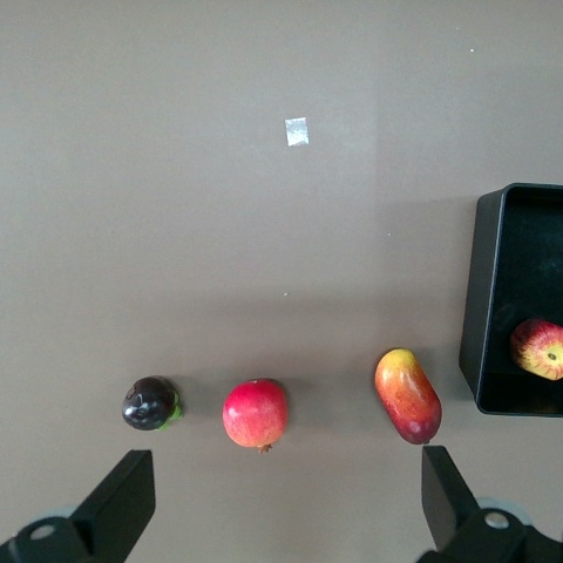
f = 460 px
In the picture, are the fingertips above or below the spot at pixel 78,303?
below
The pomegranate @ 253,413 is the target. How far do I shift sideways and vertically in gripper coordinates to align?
left by 6.5 centimetres; down by 11.4 centimetres
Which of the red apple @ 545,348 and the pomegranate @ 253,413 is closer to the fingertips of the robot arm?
the pomegranate
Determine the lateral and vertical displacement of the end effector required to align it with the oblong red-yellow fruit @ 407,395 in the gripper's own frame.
right by 11.2 centimetres; down by 9.5 centimetres
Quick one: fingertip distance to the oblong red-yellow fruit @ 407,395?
about 38.3 centimetres
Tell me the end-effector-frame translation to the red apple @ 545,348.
right by 26.3 centimetres; down by 3.7 centimetres; forward by 33.9 centimetres
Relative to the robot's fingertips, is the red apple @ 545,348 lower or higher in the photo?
higher
